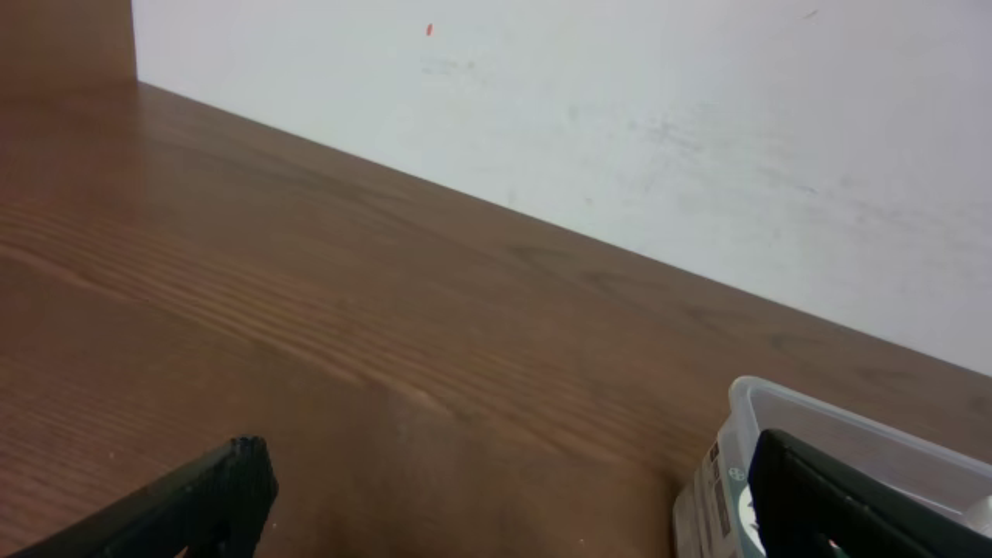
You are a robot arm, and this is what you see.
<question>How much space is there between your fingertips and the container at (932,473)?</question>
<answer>12.5 in</answer>
